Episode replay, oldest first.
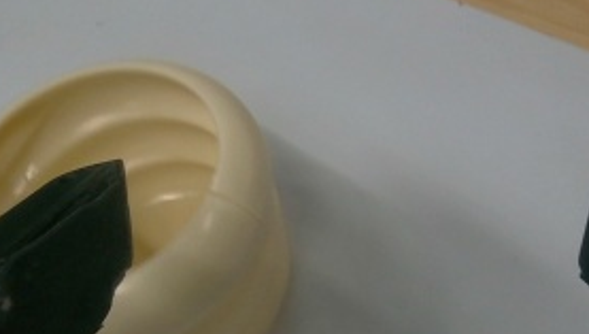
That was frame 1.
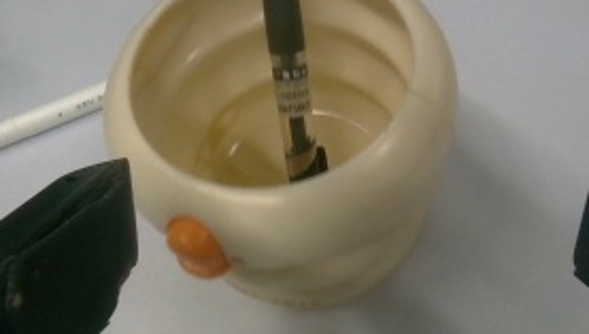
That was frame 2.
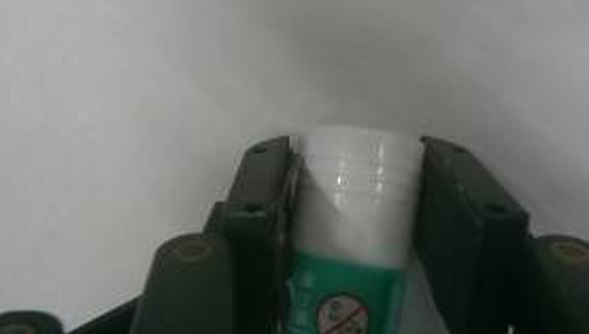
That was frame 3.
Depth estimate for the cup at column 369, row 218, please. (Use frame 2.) roughly 0.111 meters
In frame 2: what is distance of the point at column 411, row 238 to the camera roughly 0.184 meters
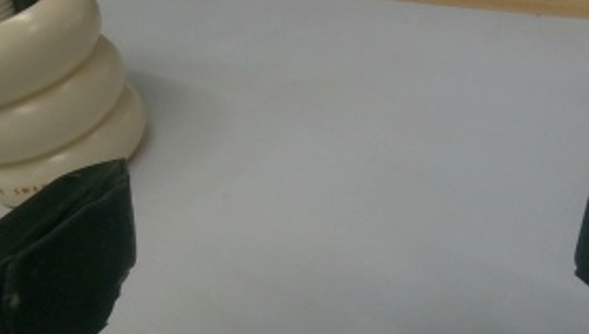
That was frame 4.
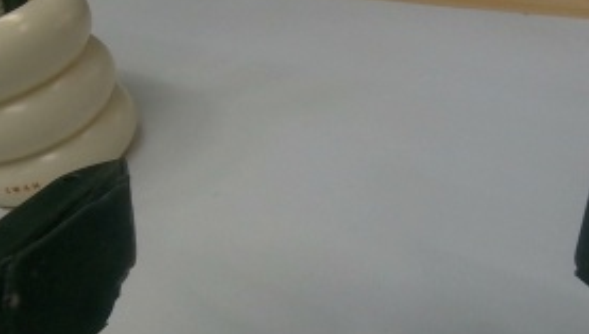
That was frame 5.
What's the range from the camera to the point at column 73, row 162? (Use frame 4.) roughly 0.242 meters
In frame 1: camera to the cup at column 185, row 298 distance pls roughly 0.123 meters
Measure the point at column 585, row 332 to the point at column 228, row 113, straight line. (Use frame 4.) roughly 0.218 meters
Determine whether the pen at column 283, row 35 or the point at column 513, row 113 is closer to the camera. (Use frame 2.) the pen at column 283, row 35
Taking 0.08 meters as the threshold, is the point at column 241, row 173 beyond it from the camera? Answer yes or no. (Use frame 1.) yes
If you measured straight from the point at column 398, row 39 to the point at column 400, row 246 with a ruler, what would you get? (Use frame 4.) roughly 0.180 meters
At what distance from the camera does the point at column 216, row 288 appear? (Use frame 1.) roughly 0.128 meters
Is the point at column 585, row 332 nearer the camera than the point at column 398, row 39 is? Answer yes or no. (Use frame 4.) yes
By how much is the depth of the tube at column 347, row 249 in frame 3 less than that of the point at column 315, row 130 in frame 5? 0.184 meters
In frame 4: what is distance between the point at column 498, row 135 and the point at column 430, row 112 roughly 0.041 meters
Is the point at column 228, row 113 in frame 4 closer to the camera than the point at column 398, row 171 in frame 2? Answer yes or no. no
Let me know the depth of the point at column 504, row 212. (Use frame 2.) roughly 0.196 meters
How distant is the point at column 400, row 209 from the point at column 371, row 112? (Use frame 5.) roughly 0.078 meters
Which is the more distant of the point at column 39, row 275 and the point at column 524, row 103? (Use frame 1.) the point at column 524, row 103
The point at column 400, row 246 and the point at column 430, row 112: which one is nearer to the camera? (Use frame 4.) the point at column 400, row 246
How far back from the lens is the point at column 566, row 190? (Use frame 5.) roughly 0.207 meters
